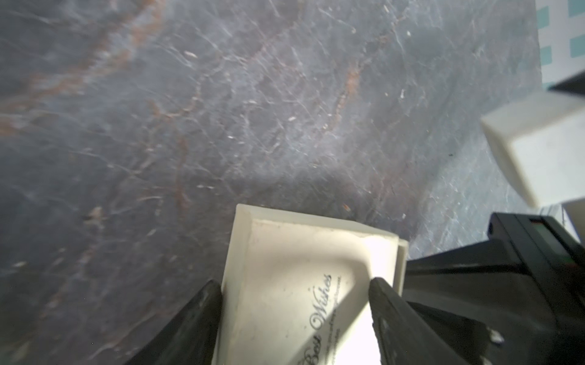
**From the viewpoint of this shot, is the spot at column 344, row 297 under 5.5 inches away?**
yes

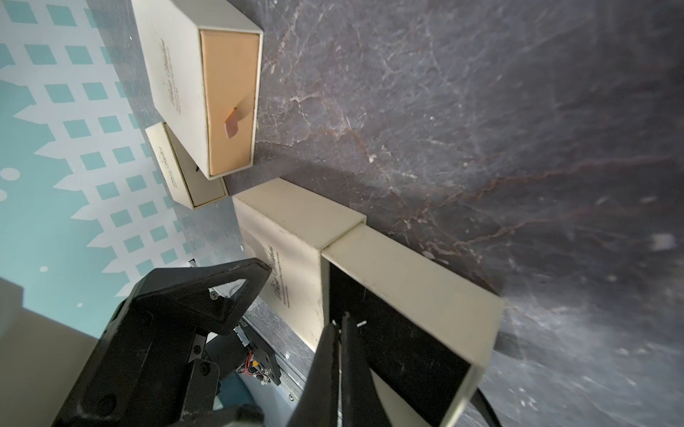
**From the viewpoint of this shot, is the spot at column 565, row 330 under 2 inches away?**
no

